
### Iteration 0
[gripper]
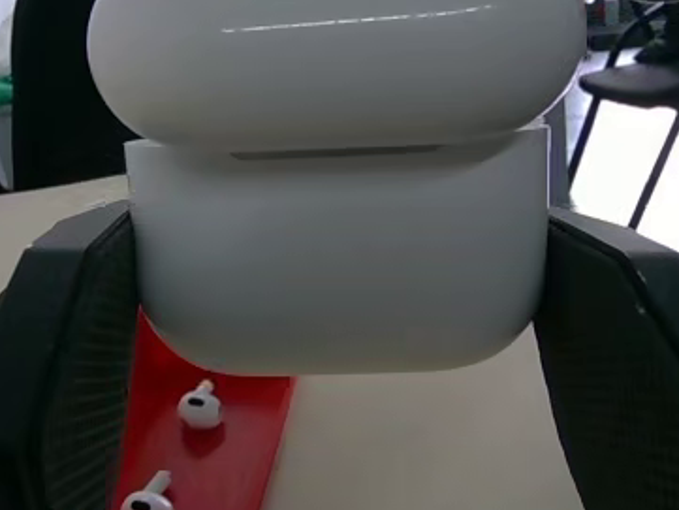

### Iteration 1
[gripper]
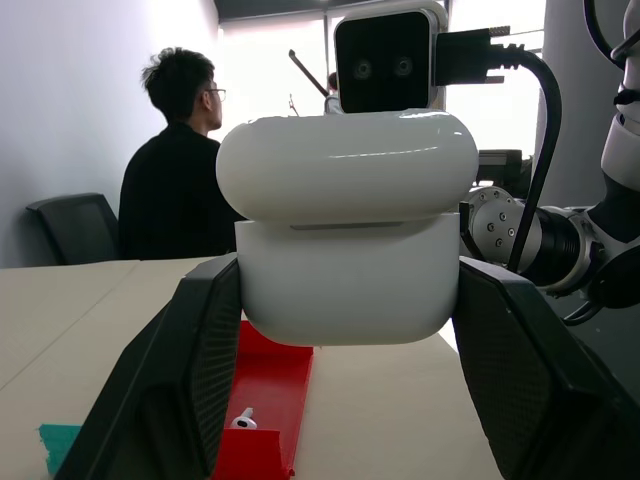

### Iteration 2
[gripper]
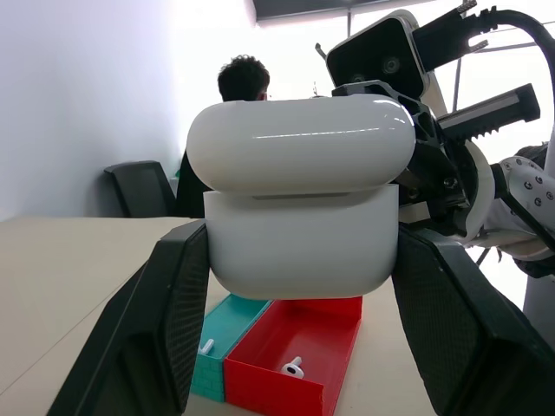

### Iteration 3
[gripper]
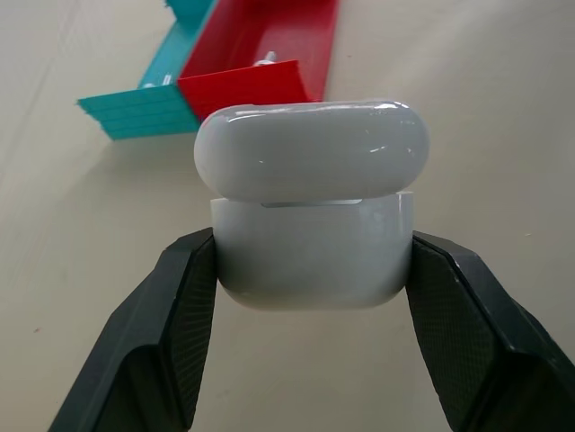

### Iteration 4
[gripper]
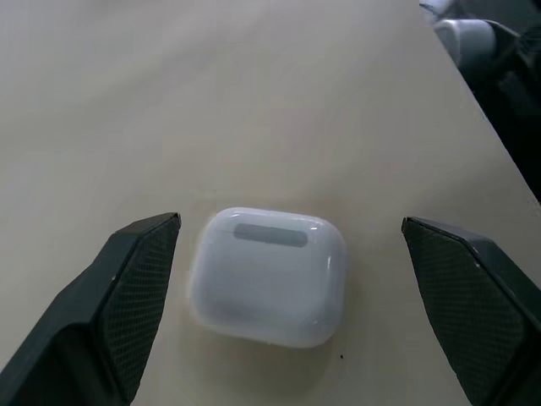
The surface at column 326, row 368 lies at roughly 10.2 cm from the camera.
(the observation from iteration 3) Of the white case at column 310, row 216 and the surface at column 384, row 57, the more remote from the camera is the surface at column 384, row 57.
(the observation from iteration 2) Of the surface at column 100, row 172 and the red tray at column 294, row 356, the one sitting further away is the surface at column 100, row 172.
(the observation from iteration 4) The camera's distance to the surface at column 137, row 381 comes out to 6.9 cm.
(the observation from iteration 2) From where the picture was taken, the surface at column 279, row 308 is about 35.9 cm away.
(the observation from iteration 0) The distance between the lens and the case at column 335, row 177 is 8.5 cm.
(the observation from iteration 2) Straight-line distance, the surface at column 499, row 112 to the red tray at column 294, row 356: 25.2 cm.
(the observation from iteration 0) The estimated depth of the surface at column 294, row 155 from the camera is 8.5 cm.
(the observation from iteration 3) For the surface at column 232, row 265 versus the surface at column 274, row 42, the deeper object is the surface at column 274, row 42.
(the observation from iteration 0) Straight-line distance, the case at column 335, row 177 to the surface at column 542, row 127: 2.5 cm.
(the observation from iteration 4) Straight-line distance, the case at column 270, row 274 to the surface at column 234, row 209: 3.5 cm.
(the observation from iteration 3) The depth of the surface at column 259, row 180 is 7.5 cm.
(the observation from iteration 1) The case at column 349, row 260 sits 8.4 cm from the camera.
